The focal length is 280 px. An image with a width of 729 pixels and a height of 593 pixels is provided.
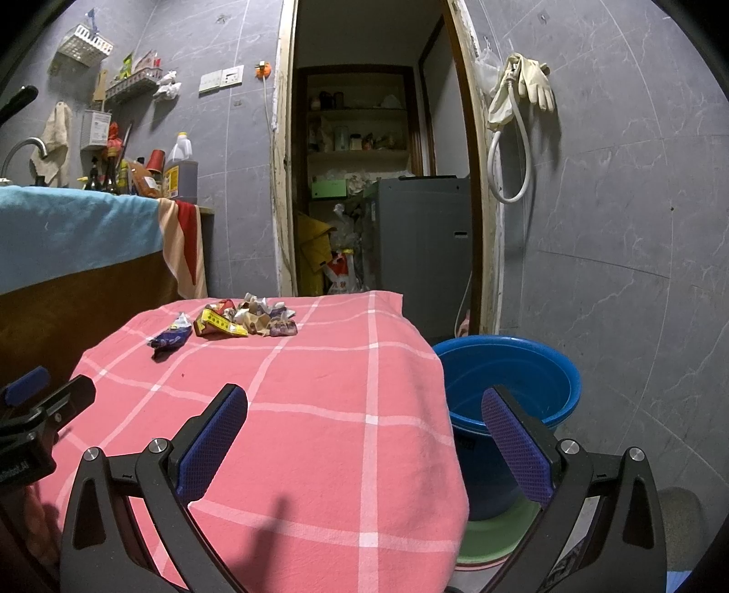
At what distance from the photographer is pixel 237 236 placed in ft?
2.656

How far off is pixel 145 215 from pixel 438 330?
1263 millimetres

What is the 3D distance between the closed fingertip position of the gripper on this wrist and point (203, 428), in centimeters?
7.6

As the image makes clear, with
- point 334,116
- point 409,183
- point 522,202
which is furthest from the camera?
point 334,116

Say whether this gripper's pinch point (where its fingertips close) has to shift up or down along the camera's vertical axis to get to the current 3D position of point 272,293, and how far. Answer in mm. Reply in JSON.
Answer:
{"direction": "up", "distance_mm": 71}

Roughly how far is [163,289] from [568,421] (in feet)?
3.766

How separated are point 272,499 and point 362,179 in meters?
2.109

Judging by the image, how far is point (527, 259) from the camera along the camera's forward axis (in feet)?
2.804

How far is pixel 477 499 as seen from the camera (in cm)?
33.0

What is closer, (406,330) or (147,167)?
(406,330)

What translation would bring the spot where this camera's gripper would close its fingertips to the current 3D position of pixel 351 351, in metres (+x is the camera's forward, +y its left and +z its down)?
(0.158, 0.012, 0.013)

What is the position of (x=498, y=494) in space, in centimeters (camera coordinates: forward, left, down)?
(32.0, -21.1, 29.4)

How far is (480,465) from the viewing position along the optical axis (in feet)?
0.972

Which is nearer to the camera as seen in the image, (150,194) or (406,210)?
(150,194)

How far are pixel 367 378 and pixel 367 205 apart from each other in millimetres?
1318

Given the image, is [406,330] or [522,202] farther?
[522,202]

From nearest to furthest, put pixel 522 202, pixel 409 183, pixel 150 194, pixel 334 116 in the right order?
pixel 150 194 → pixel 522 202 → pixel 409 183 → pixel 334 116

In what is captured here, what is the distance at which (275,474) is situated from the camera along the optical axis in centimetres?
14.6

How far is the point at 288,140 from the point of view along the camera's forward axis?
77.6 cm

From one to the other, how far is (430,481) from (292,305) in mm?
409

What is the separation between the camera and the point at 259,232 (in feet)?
2.677

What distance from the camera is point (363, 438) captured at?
184mm

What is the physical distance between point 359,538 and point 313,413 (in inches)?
4.28

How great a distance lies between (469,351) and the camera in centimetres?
49.1

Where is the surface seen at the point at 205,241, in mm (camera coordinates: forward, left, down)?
(798, 511, -205)

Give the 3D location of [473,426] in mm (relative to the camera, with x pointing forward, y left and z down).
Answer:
(279, -126, 139)

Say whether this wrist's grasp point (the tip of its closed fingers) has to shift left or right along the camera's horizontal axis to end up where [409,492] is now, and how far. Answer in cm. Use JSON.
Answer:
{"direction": "right", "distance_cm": 2.9}
